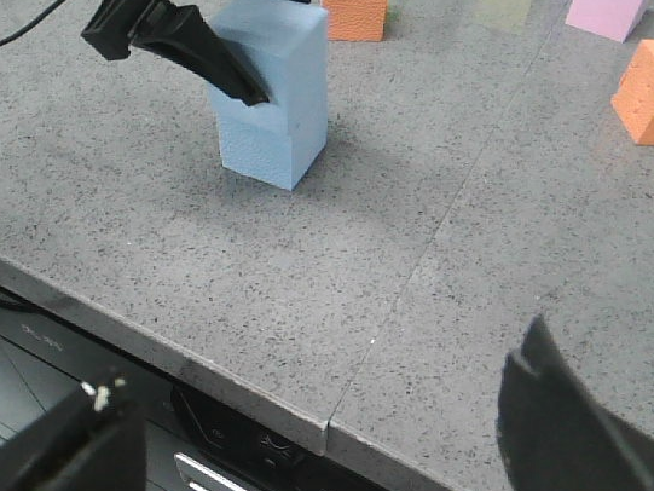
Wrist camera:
Question: ok so point column 317, row 76 and point column 538, row 9, which one is further away from the camera in this shot
Answer: Point column 538, row 9

Question: From the camera's point of view, how much farther is point column 519, row 152 than point column 370, row 248? Report lengths in mm.
Answer: About 73 mm

Question: which of point column 534, row 351 and point column 502, row 318 does the camera see from farther away
Answer: Point column 502, row 318

Question: How far is point column 137, row 472 from where the picture was taken? Report lengths in mm.
Answer: About 111 mm

Question: Find the distance between point column 502, row 318 and point column 519, row 152. Report lengths in mm.
Answer: About 165 mm

Question: Estimate how far point column 137, row 472 lies from point column 534, row 351 in the physical scene. Report lengths in mm.
Answer: About 78 mm

